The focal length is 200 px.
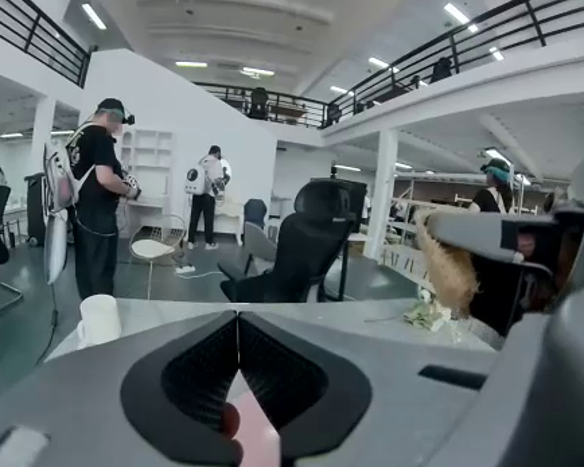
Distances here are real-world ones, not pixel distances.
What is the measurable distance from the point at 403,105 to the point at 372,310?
3.59 metres

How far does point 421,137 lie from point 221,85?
15.566 ft

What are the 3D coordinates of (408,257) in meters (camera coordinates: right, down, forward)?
(2.006, 0.432, 3.443)

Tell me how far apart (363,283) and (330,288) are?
0.66 meters

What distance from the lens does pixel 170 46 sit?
3490 mm

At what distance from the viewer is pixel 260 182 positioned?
3593mm

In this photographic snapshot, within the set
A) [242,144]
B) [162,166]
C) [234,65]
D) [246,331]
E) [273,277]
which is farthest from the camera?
[234,65]

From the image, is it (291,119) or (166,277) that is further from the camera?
(291,119)

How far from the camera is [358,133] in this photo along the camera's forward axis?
157.71 inches

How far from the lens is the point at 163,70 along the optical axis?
7.758 feet

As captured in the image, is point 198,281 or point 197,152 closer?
point 198,281

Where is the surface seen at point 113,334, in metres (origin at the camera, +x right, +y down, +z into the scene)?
(-0.384, 0.246, 0.325)

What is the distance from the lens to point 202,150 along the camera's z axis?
3030 millimetres

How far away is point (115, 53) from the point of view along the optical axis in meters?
1.87

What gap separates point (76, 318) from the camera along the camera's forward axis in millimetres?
932

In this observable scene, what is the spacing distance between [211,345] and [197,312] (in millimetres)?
538

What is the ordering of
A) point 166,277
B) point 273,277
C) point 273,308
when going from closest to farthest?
point 273,308
point 273,277
point 166,277

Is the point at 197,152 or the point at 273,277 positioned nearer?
the point at 273,277

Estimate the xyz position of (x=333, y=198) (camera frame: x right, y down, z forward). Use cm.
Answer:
(18.1, -15.0, 89.1)

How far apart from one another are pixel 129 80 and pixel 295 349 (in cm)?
428.8

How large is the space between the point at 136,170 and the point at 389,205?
4.41 m

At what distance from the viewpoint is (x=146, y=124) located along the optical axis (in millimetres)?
2488

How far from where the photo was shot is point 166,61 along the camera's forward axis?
11.809 ft
